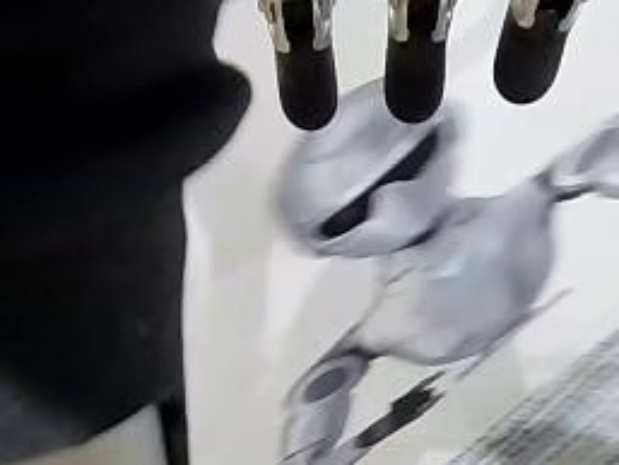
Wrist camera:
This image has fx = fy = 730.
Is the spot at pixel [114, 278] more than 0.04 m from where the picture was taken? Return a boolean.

true

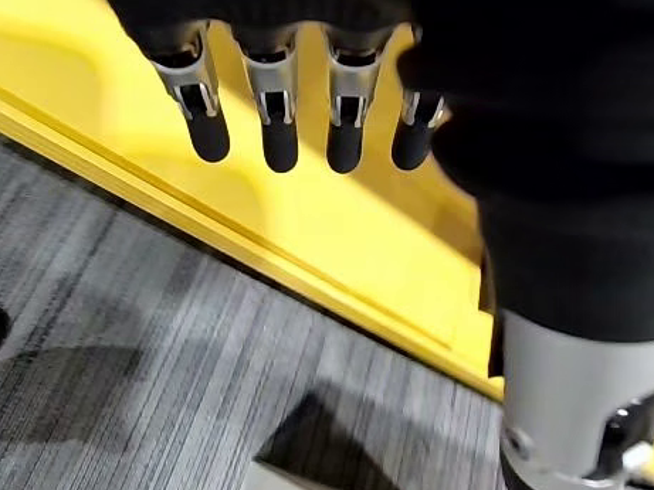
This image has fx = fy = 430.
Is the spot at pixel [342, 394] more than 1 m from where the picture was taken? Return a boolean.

false

